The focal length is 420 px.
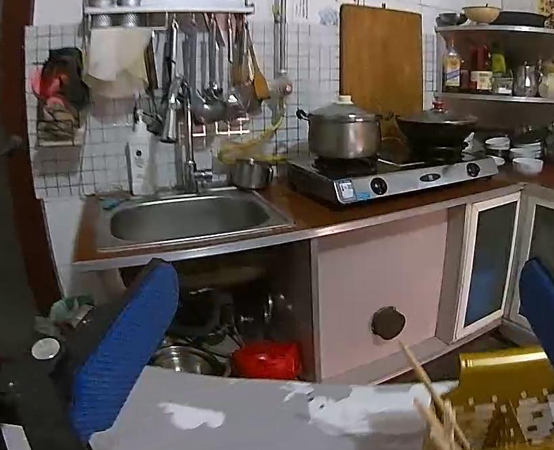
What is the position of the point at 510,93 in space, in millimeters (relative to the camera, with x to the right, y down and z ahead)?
(1044, -567, 1593)

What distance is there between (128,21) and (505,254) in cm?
163.2

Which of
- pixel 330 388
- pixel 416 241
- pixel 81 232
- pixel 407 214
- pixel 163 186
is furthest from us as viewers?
pixel 163 186

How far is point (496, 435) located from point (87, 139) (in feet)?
4.678

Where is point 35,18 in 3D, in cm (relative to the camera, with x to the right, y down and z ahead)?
(-87.2, -64.3, 113.8)

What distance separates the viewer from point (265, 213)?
4.017 ft

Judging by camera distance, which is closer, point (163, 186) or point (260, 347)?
point (260, 347)

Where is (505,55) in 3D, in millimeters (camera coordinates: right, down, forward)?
(1119, -813, 1710)

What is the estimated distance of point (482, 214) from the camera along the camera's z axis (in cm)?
136.2

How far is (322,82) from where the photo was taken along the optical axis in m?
1.594

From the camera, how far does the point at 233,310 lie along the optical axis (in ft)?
5.160

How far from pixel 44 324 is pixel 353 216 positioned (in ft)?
3.567

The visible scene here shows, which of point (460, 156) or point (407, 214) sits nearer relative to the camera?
point (407, 214)

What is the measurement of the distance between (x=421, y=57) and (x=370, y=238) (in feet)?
3.304

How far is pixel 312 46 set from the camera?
1532 mm

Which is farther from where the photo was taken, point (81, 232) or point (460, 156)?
point (460, 156)

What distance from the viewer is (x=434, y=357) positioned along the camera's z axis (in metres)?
1.474

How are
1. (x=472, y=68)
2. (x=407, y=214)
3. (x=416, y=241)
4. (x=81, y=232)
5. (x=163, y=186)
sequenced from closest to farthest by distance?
(x=81, y=232) < (x=407, y=214) < (x=416, y=241) < (x=163, y=186) < (x=472, y=68)

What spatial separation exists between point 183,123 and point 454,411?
1.260 meters

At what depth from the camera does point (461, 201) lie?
1284mm

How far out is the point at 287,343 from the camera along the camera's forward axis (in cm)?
134.8

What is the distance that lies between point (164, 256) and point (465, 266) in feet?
3.391

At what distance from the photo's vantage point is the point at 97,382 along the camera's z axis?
0.270 ft
